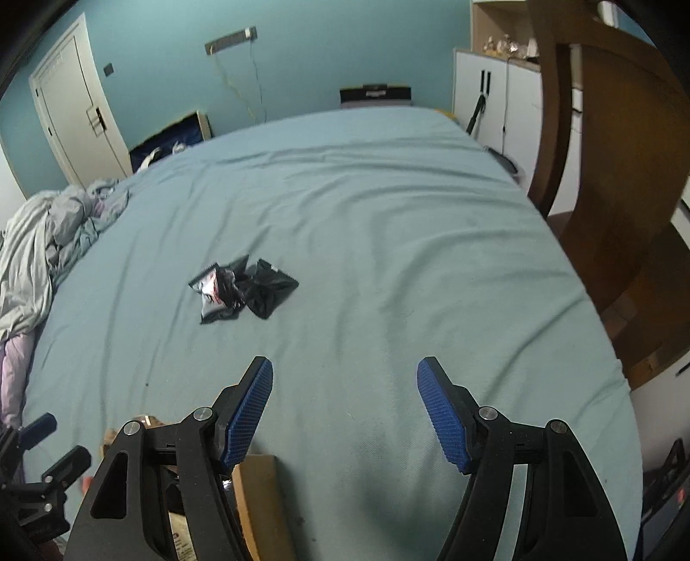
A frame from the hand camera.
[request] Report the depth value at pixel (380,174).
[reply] 18.2 in
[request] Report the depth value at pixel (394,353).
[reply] 10.4 in
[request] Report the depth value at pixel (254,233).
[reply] 15.7 in
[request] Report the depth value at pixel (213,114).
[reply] 52.2 in
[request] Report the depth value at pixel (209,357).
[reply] 11.1 in
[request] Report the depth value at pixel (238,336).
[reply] 11.6 in
